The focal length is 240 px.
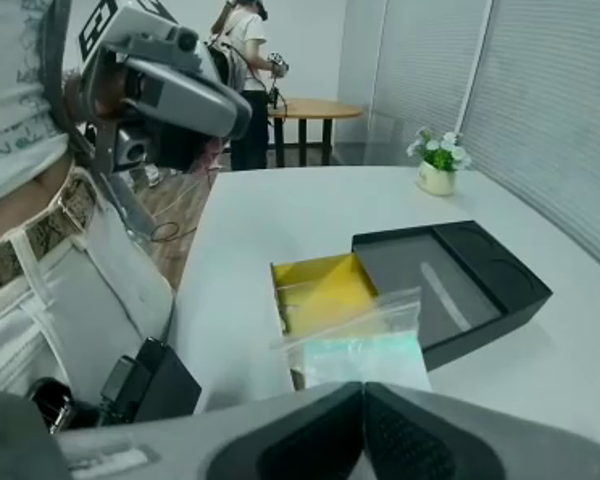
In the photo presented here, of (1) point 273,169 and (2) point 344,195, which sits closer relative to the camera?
(2) point 344,195

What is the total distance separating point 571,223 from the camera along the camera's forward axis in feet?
1.562

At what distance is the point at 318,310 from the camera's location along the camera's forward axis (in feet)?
1.094

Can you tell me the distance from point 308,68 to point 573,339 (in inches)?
128.25

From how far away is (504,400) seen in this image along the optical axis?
194 millimetres

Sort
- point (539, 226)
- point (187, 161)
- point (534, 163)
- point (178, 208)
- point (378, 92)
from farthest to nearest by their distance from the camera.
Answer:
point (178, 208), point (378, 92), point (534, 163), point (539, 226), point (187, 161)

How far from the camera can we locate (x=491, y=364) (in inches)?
9.27

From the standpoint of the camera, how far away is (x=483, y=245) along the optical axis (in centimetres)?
33.1

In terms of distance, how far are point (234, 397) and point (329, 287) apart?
19.8 centimetres

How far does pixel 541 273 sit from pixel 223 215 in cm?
73.1

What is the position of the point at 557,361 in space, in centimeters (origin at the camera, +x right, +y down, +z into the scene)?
(38.2, 18.6, 20.9)

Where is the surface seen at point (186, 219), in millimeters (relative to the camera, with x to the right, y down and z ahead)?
(-910, -166, 1964)

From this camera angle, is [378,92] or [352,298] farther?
[378,92]

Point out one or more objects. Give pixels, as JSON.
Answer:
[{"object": "small bag", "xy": [355, 340]}]

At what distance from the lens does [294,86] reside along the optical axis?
8.912 feet

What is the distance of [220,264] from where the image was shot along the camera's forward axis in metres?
0.427

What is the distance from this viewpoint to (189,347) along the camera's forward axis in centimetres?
30.3

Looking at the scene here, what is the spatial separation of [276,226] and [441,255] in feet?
1.066
